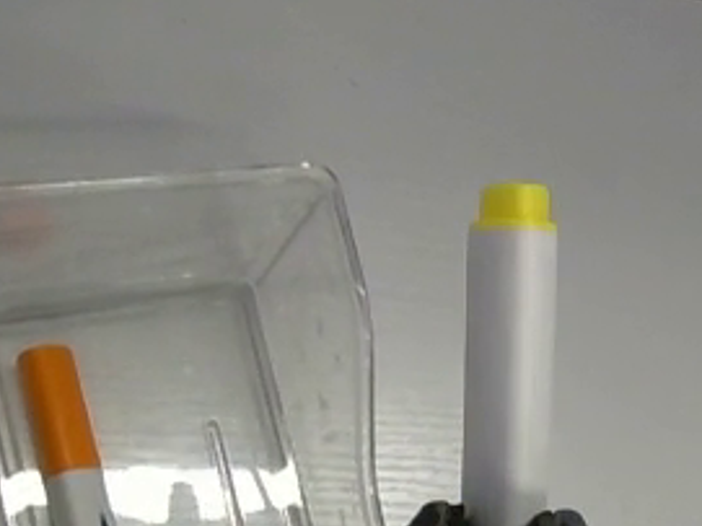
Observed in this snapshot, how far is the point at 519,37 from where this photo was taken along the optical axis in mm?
343

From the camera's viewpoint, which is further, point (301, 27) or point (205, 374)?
point (301, 27)

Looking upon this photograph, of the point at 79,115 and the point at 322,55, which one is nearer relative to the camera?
the point at 79,115

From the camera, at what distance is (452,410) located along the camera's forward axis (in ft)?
0.950

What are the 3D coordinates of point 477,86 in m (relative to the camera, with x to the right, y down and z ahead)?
(0.041, -0.055, 0.330)

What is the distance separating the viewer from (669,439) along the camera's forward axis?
310 mm

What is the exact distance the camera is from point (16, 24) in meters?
0.288

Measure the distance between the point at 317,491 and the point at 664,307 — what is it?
0.441ft

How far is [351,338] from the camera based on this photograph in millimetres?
282

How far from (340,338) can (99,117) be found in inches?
3.28

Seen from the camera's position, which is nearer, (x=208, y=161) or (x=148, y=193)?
(x=148, y=193)

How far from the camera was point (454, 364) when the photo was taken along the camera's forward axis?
295 mm

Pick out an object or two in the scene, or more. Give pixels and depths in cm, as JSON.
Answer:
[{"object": "yellow-capped pen", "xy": [516, 402], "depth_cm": 13.5}, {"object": "orange-capped pen", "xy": [73, 509], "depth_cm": 23.8}]

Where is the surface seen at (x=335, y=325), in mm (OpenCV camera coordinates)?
(-4, 17, 286)

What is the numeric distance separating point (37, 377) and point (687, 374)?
195 millimetres

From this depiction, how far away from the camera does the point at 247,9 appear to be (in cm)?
31.2

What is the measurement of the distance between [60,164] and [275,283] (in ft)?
0.197

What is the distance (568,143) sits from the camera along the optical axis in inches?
13.20
